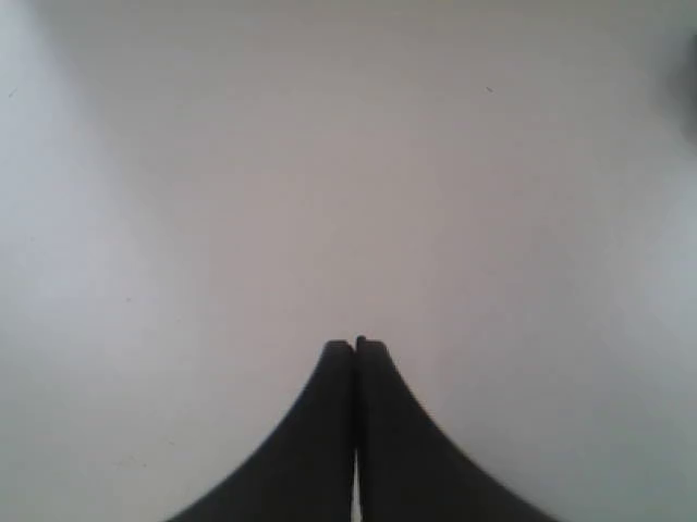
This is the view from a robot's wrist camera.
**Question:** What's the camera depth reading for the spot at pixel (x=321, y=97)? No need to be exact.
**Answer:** It's about 16 inches away.

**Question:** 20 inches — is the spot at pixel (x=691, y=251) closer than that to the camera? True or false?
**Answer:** true

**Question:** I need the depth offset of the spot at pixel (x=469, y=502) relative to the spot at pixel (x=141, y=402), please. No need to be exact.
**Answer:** Around -7 inches, I think.

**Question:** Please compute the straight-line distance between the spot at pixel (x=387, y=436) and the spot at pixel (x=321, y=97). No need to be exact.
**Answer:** approx 14 inches

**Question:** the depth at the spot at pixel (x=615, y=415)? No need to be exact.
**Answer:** Somewhere near 9 inches.

